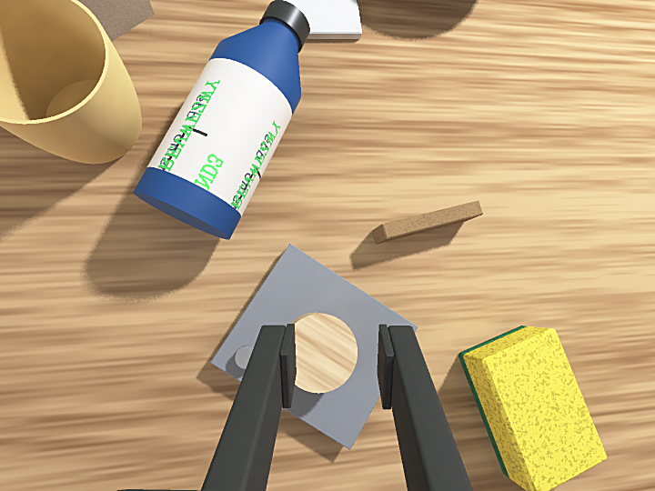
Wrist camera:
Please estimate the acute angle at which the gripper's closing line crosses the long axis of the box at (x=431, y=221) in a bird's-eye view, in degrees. ~15°
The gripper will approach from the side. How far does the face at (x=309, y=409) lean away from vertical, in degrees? ~90°
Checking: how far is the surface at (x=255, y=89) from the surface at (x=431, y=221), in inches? ~5 inches
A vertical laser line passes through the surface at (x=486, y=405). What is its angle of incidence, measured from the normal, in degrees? ~89°
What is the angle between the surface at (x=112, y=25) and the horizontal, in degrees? ~90°
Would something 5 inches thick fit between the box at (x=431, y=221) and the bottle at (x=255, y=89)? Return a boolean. False
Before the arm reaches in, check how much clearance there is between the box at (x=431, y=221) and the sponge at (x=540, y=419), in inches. ~3 inches
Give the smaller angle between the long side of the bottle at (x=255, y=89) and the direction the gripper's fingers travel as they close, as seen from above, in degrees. ~66°
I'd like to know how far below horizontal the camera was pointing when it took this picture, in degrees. ~78°
